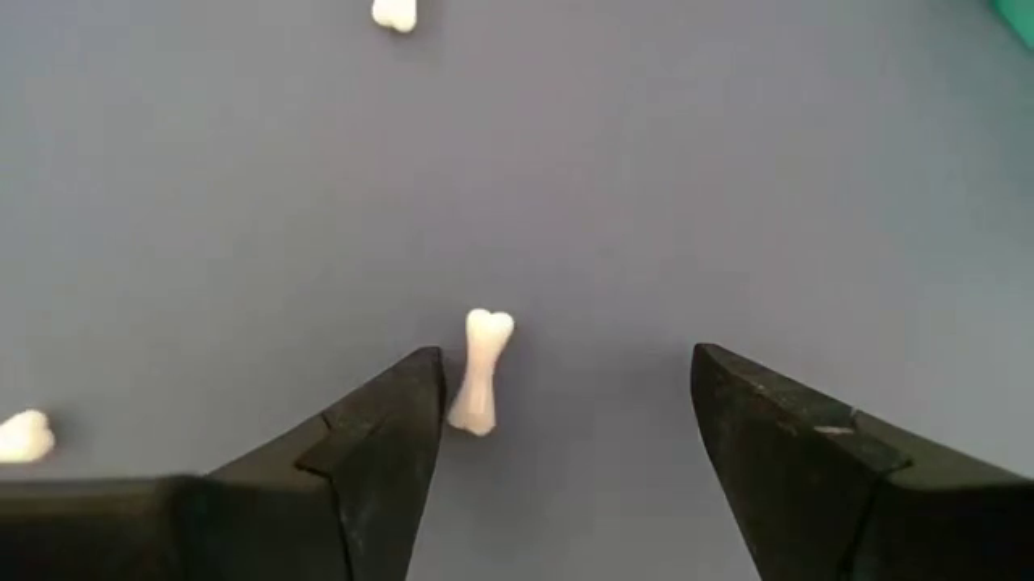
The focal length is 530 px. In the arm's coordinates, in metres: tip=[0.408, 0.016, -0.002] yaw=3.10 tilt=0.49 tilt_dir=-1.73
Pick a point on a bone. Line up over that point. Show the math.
Bone: pixel (490, 325)
Where the gripper would land: (566, 377)
Error right in the image ~ -0.015 m
Error up in the image ~ 0.010 m
Image right, in the arm's axes = (cos(yaw), sin(yaw)) = (cos(3.10), sin(3.10)) = (-0.999, 0.042)
Image up, in the arm's axes = (-sin(yaw), cos(yaw)) = (-0.042, -0.999)
Move = error right * image right + error up * image up = -0.015 * (-0.999, 0.042) + 0.010 * (-0.042, -0.999) = (0.015, -0.011) m
Goal = tip + move = (0.408, 0.016) + (0.015, -0.011) = (0.423, 0.005) m
Distance to move = sqrt(0.015**2 + (-0.011)**2) = 0.019 m
Lined up to begin with (within 0.02 m)? 0.019 < 0.02, so yes
